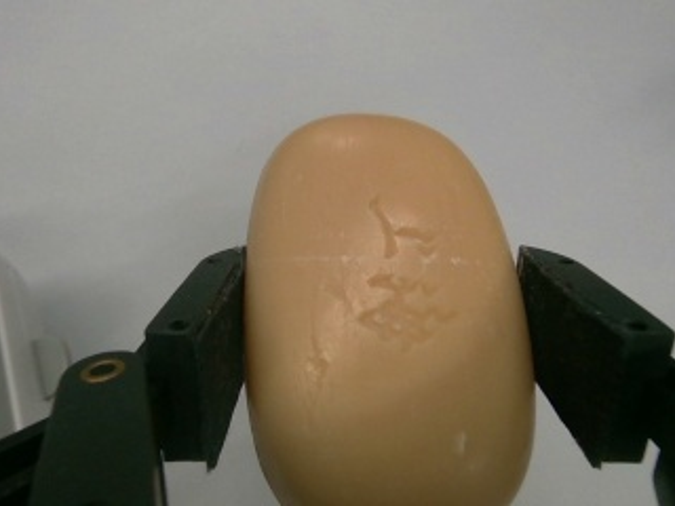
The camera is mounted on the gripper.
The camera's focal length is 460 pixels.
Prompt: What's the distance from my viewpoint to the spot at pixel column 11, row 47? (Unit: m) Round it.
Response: 0.26 m from the camera.

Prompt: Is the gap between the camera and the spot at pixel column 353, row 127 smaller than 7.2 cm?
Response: No.

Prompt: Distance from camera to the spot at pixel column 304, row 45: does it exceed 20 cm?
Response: Yes.

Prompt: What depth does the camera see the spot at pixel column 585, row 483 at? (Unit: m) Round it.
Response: I'd say 0.17 m.

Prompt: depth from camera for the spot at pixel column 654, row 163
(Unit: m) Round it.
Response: Roughly 0.25 m.

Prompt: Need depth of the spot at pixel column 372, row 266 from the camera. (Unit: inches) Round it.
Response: The camera is 3 in from the spot at pixel column 372, row 266.

